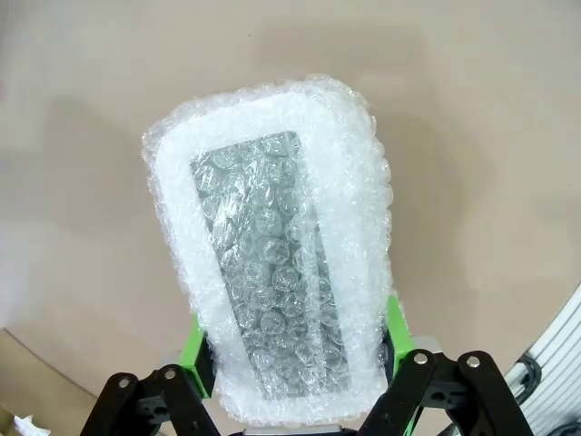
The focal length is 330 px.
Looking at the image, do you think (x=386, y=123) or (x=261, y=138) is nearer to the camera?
(x=261, y=138)

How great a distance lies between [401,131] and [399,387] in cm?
11.6

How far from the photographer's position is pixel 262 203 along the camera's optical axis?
0.114 meters

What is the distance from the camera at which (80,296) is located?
0.723 ft

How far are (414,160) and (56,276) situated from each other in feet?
0.887

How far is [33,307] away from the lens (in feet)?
0.784

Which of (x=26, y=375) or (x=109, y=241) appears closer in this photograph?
(x=109, y=241)

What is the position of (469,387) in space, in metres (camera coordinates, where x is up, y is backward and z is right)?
(-0.053, -0.086, 0.057)

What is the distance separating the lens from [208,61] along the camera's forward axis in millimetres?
150

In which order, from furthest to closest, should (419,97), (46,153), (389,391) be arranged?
(46,153)
(419,97)
(389,391)

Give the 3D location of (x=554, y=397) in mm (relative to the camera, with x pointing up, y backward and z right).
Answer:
(-296, -375, 444)

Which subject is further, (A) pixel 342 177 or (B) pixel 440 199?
(B) pixel 440 199

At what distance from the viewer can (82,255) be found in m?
0.205

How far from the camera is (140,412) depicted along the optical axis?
94mm

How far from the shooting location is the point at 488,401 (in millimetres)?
76

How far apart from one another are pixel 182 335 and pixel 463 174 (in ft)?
0.681

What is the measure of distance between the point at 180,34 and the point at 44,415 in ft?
1.170

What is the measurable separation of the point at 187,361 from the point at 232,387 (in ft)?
0.100

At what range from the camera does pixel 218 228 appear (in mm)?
117

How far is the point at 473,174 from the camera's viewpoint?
15.4 cm

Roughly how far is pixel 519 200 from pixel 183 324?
22.7 cm

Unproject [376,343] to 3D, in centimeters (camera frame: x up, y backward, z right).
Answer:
(-4.8, -12.2, 3.3)

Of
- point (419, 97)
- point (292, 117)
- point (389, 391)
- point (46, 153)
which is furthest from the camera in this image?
point (46, 153)
